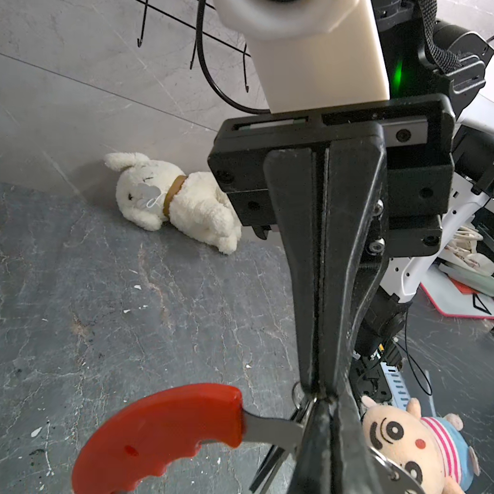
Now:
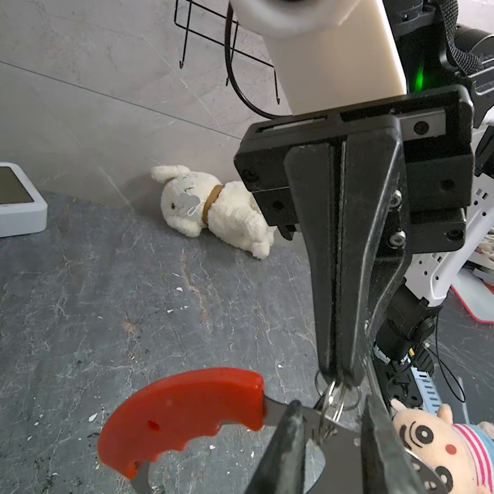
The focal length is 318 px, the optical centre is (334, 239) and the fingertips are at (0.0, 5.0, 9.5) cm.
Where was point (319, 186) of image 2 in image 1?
[302, 194]
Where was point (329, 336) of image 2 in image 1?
[311, 352]
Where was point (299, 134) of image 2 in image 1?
[279, 136]
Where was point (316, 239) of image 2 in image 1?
[299, 250]
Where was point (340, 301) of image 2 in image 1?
[323, 316]
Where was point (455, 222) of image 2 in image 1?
[432, 229]
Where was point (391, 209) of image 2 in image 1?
[373, 219]
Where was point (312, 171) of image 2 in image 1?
[294, 180]
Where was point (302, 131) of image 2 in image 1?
[282, 132]
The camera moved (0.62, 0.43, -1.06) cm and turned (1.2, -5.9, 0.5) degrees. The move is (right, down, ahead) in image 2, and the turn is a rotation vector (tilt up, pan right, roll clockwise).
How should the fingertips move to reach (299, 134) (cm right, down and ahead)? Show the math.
In image 1: (279, 136)
Lens distortion: small
With the camera's turn undone = (279, 136) rotated by (-1.2, 5.9, -0.5) degrees = (312, 145)
Parallax in x = 312 − 299 = 13 px
Pixels from centre = 312 − 334 = -22 px
Depth = (focal length × move right − pixels from centre × move ahead) / parallax = (318 × 0.62 − (-22) × (-1.06)) / 13 = (197.16 − 23.32) / 13 = 173.84 / 13 = 13.4 cm
Right of the camera ≈ -1.5 cm
Down from the camera ≈ -4.1 cm
From the fingertips = (right, down, depth) − fingertips = (-1.5, -4.1, 13.4) − (0.0, 5.0, 9.5) = (-1.5, -9.1, 3.9) cm
Between the fingers? no
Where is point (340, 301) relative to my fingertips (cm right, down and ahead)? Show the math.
In image 1: (323, 316)
Lens distortion: small
With the camera's turn undone = (323, 316) rotated by (-1.2, 5.9, -0.5) degrees = (357, 323)
Parallax in y = 323 − 301 = 22 px
Pixels from centre = 323 − 239 = 84 px
Depth = (focal length × move down − pixels from centre × move ahead) / parallax = (318 × 0.43 − 84 × (-1.06)) / 22 = (136.74 − (-89.04)) / 22 = 225.78 / 22 = 10.3 cm
Right of the camera = (x − centre x) × depth / focal length = (340 − 334) × 10.3 / 318 = 0.2 cm
Down from the camera = (y − centre y) × depth / focal length = (301 − 239) × 10.3 / 318 = 2.0 cm
From the fingertips = (right, down, depth) − fingertips = (0.2, 2.0, 10.3) − (0.0, 5.0, 9.5) = (0.2, -3.0, 0.8) cm
Between the fingers? no
